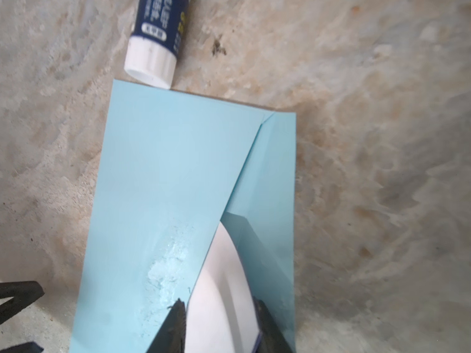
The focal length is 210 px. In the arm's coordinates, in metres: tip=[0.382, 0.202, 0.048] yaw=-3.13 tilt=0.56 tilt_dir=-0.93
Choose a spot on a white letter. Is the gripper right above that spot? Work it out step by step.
White letter: at (221, 284)
Where the gripper would land: (215, 313)
Offset right in the image ≈ 0.000 m
Offset up in the image ≈ 0.010 m
Image right, in the arm's axes = (cos(yaw), sin(yaw)) = (cos(-3.13), sin(-3.13)) = (-1.000, -0.012)
Image up, in the arm's axes = (-sin(yaw), cos(yaw)) = (0.012, -1.000)
Move = offset right * image right + offset up * image up = 0.000 * (-1.000, -0.012) + 0.010 * (0.012, -1.000) = (0.000, -0.010) m
Target = tip + move = (0.382, 0.202) + (0.000, -0.010) = (0.382, 0.192) m
Length of the move = sqrt(0.000^2 + (-0.010)^2) = 0.010 m
Lined up (within 0.02 m)? 0.010 < 0.02, so yes
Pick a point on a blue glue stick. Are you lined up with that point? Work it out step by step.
Blue glue stick: at (156, 40)
Where the gripper would land: (215, 313)
Offset right in the image ≈ -0.031 m
Offset up in the image ≈ 0.121 m
Image right, in the arm's axes = (cos(yaw), sin(yaw)) = (cos(-3.13), sin(-3.13)) = (-1.000, -0.012)
Image up, in the arm's axes = (-sin(yaw), cos(yaw)) = (0.012, -1.000)
Move = offset right * image right + offset up * image up = -0.031 * (-1.000, -0.012) + 0.121 * (0.012, -1.000) = (0.032, -0.121) m
Target = tip + move = (0.382, 0.202) + (0.032, -0.121) = (0.414, 0.081) m
Length of the move = sqrt(0.032^2 + (-0.121)^2) = 0.125 m
Lined up (within 0.02 m)? 0.125 >= 0.02, so no
